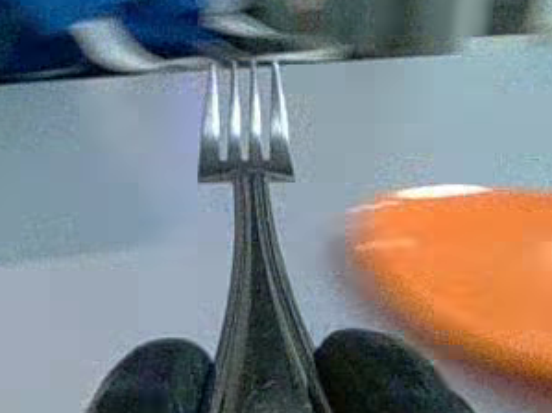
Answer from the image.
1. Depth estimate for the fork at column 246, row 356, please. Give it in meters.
0.094 meters
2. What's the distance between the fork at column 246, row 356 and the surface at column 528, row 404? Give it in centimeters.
25.2 centimeters
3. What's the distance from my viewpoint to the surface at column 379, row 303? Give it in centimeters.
38.0 centimeters
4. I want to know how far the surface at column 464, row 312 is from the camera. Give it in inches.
14.2 inches
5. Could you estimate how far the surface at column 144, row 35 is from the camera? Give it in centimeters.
91.4 centimeters
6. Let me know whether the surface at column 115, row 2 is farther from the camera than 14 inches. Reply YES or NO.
YES
